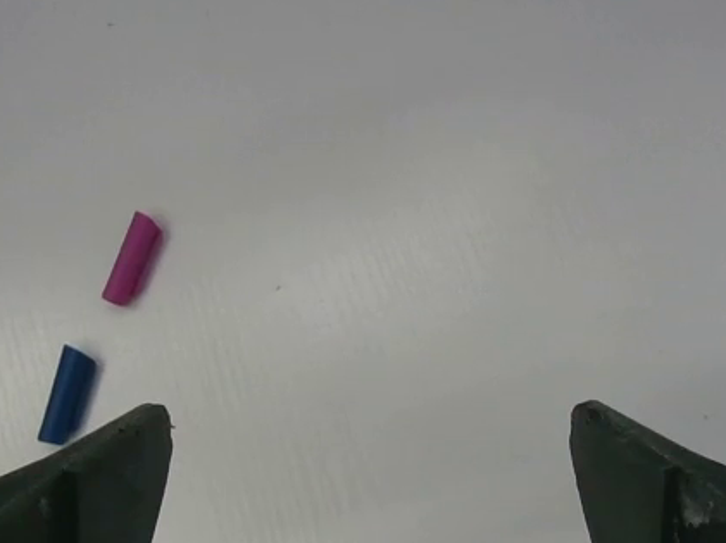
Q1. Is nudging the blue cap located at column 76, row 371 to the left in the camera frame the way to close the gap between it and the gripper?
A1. no

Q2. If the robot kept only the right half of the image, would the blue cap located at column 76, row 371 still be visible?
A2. no

